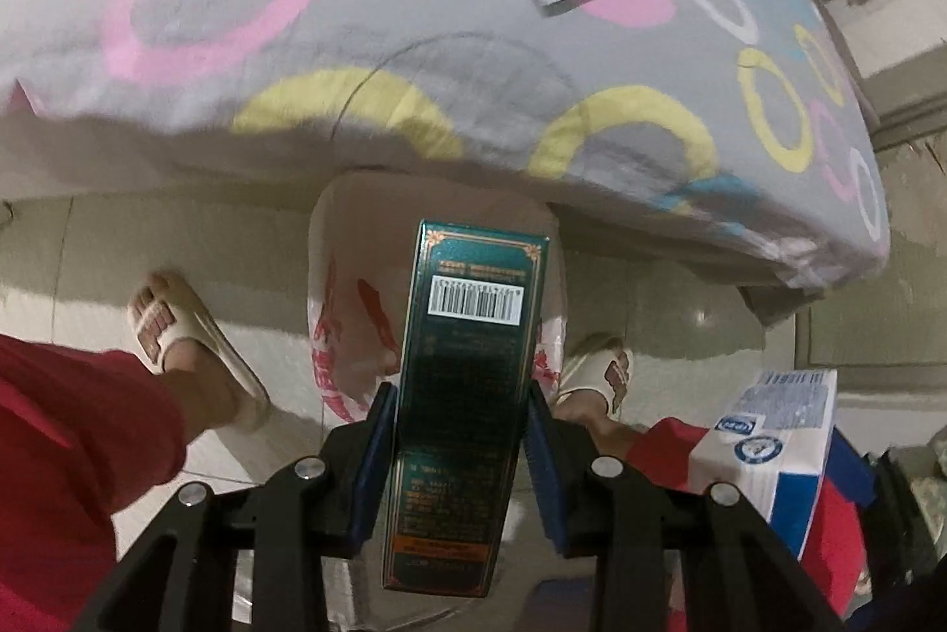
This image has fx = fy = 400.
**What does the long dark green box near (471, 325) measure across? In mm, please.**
35 mm

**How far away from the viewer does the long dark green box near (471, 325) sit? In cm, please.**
10.8 cm

